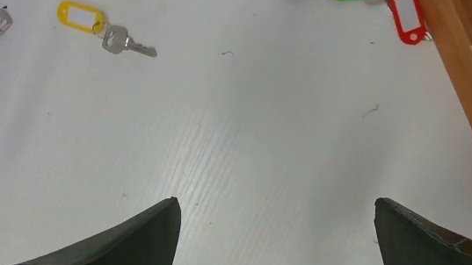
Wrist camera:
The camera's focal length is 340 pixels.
Estimate the width of the yellow tag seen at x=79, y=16: is it below 50 mm? Answer yes or no.
Yes
what sideways direction should the yellow tag move in to be centred in the image horizontally?
Right
